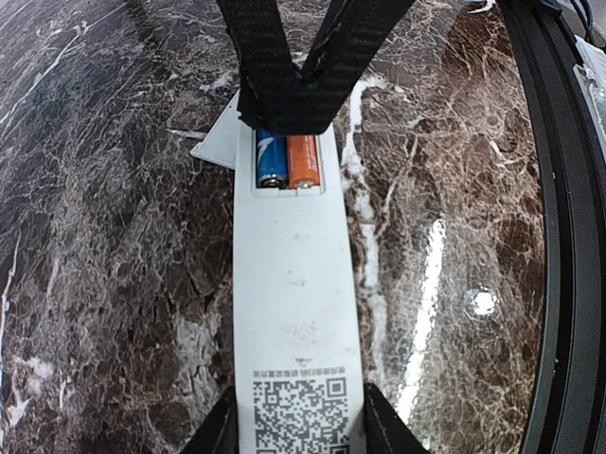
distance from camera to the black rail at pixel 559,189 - 5in
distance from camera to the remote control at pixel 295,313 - 3in
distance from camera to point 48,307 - 4in
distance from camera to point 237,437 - 3in
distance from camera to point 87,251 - 5in
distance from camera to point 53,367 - 4in
